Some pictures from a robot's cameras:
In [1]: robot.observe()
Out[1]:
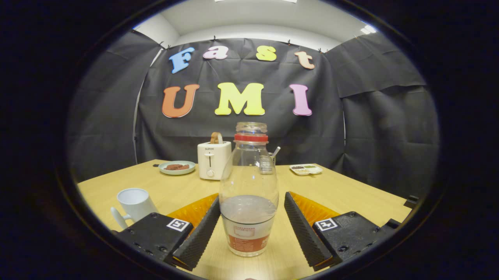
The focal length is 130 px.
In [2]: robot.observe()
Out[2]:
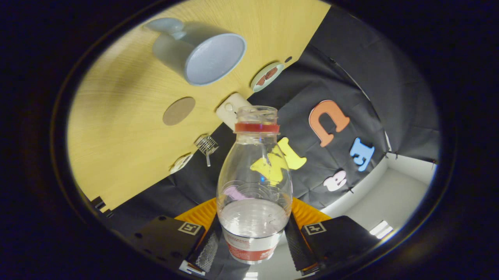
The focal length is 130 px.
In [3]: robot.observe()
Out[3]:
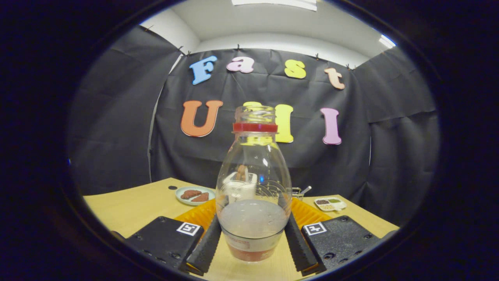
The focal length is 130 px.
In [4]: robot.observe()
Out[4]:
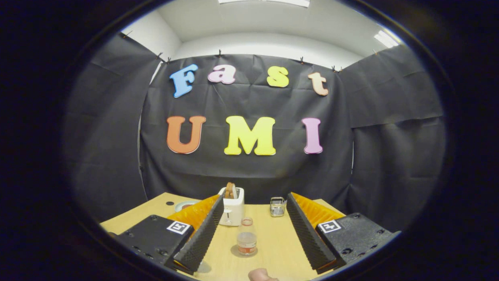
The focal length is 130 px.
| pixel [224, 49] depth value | 103.4 cm |
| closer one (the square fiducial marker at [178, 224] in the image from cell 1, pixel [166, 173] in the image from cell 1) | The square fiducial marker at [178, 224] in the image from cell 1 |
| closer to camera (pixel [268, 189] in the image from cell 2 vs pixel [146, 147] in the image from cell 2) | Pixel [268, 189] in the image from cell 2 |
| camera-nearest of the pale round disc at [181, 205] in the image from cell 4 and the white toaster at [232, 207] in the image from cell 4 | The white toaster |
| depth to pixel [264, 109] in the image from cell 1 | 84.4 cm |
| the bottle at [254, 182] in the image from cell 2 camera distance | 8.0 cm |
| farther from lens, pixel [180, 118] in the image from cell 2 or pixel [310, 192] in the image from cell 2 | Pixel [310, 192] in the image from cell 2 |
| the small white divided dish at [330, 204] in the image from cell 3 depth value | 49.0 cm |
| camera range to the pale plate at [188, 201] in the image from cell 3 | 41.9 cm |
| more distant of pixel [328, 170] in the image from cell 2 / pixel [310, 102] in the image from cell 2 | Pixel [328, 170] in the image from cell 2 |
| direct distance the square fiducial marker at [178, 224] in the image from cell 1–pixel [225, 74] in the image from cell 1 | 104.2 cm |
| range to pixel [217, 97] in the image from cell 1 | 82.0 cm |
